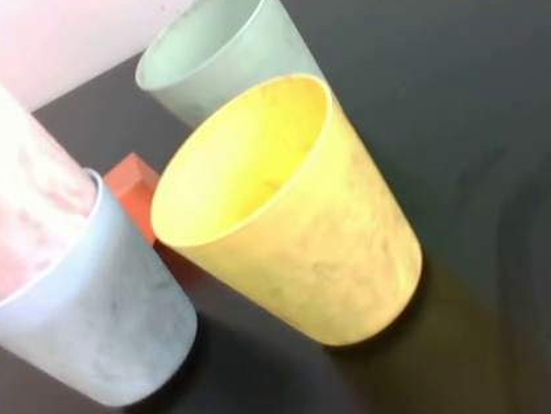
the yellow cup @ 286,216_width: 69 mm
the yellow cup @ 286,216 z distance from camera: 251 mm
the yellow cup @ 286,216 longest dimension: 104 mm
